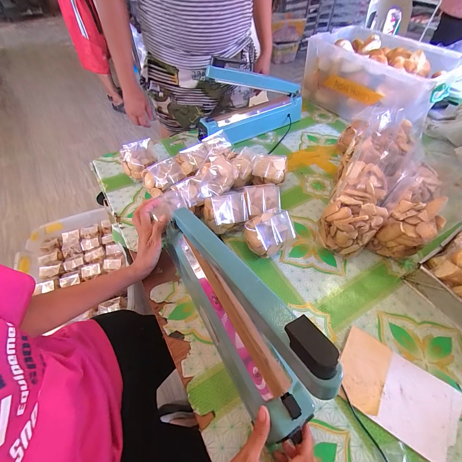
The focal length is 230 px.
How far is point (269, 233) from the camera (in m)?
0.472
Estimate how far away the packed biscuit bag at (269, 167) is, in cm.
61.9
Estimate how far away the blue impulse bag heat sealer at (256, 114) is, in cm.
75.0
